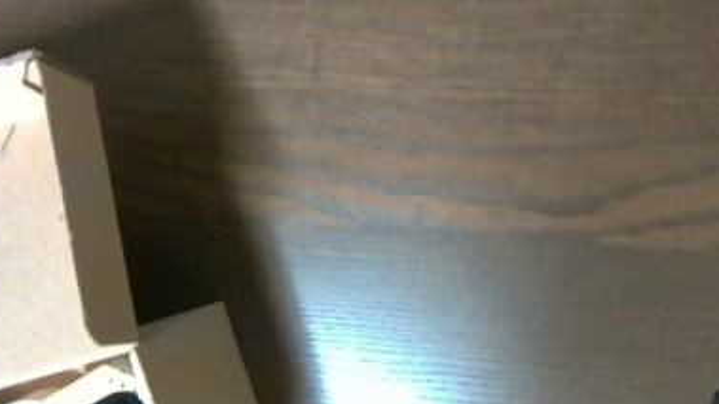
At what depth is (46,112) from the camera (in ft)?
0.967

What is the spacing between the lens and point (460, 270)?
0.361 m

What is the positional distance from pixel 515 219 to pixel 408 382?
118 mm

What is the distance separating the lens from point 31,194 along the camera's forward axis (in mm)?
313

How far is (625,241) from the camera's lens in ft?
1.115

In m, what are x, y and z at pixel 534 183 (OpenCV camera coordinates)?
(0.101, -0.011, 0.348)

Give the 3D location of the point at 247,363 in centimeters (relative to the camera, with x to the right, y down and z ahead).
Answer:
(-6.9, 10.1, 39.2)

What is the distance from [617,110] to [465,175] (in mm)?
93

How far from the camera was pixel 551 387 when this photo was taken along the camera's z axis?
1.164ft

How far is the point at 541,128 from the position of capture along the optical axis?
345 mm

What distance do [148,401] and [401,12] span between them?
0.244 metres

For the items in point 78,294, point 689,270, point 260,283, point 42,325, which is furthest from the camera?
point 260,283

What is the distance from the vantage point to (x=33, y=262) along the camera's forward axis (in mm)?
312

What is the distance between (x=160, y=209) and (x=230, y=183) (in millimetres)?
49

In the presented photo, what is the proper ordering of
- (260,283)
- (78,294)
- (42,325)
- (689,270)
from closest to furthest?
(78,294) < (42,325) < (689,270) < (260,283)

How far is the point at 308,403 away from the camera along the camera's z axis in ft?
1.267

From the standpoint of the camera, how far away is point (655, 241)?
1.104 feet

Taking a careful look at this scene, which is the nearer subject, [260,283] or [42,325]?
[42,325]

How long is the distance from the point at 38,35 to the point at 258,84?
144 mm

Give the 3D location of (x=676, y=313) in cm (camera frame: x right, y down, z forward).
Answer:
(18.3, 6.5, 33.7)

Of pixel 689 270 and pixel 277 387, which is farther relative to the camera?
pixel 277 387

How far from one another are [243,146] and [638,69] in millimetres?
234
